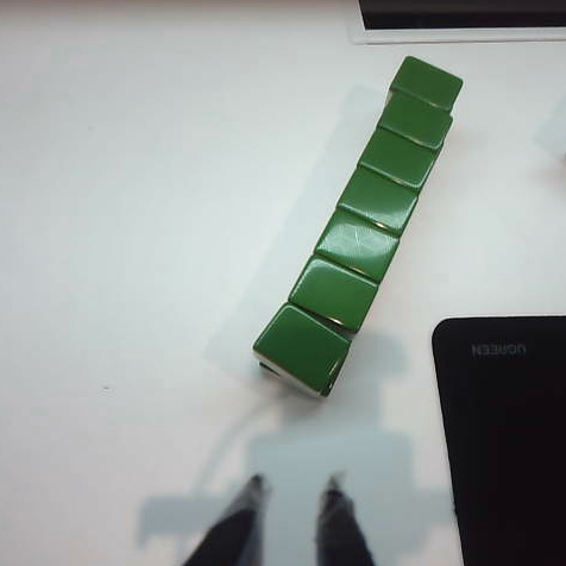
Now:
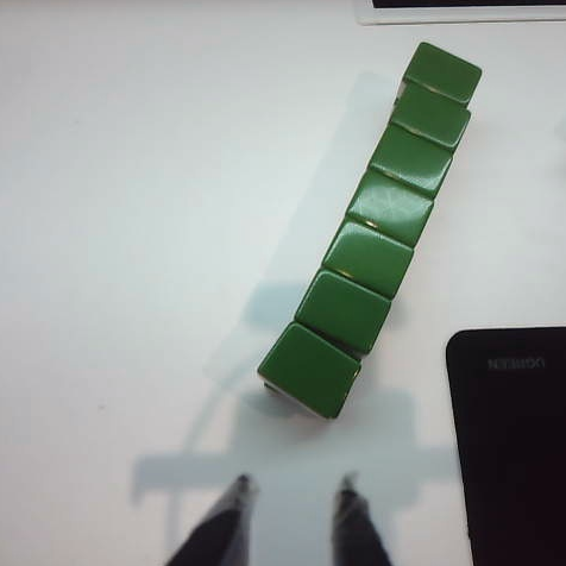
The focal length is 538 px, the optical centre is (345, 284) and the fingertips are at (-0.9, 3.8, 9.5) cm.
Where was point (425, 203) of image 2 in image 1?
[409, 199]
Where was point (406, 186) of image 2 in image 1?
[392, 182]
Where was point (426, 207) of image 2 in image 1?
[411, 202]
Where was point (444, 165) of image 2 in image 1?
[428, 165]
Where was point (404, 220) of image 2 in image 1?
[391, 214]
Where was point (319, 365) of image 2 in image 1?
[311, 342]
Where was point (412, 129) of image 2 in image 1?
[398, 132]
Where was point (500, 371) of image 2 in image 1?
[482, 356]
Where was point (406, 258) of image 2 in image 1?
[392, 247]
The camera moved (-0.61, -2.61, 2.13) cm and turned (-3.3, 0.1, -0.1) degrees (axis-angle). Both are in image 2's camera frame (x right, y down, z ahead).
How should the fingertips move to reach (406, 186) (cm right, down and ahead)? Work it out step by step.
Same point in image 1: (392, 182)
Lens distortion: small
Corrected for the turn = (392, 182) rotated by (3.3, -0.1, 0.1) degrees = (392, 150)
Disparity in y = 150 − 186 = -36 px
Pixels from centre = 150 − 284 = -134 px
Depth = (focal length × move down − pixels from centre × move ahead) / disparity = (538 × (-2.61) − (-134) × 2.13) / (-36) = (-1404.18 − (-285.42)) / (-36) = -1118.76 / (-36) = 31.1 cm
Right of the camera = (x − centre x) × depth / focal length = (406 − 345) × 31.1 / 538 = 3.5 cm
Down from the camera = (y − centre y) × depth / focal length = (186 − 284) × 31.1 / 538 = -5.7 cm
Offset = (right, down, depth) − fingertips = (3.5, -5.7, 31.1) − (-0.9, 3.8, 9.5) = (4.4, -9.5, 21.6) cm
Between the fingers? no
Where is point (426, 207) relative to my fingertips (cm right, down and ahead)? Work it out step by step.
Same point in image 1: (411, 202)
Lens distortion: small
Corrected for the turn = (411, 202) rotated by (3.3, -0.1, 0.1) degrees = (411, 170)
Disparity in y = 170 − 207 = -37 px
Pixels from centre = 170 − 284 = -114 px
Depth = (focal length × move down − pixels from centre × move ahead) / disparity = (538 × (-2.61) − (-114) × 2.13) / (-37) = (-1404.18 − (-242.82)) / (-37) = -1161.36 / (-37) = 31.4 cm
Right of the camera = (x − centre x) × depth / focal length = (426 − 345) × 31.4 / 538 = 4.7 cm
Down from the camera = (y − centre y) × depth / focal length = (207 − 284) × 31.4 / 538 = -4.5 cm
Offset = (right, down, depth) − fingertips = (4.7, -4.5, 31.4) − (-0.9, 3.8, 9.5) = (5.6, -8.3, 21.9) cm
Between the fingers? no
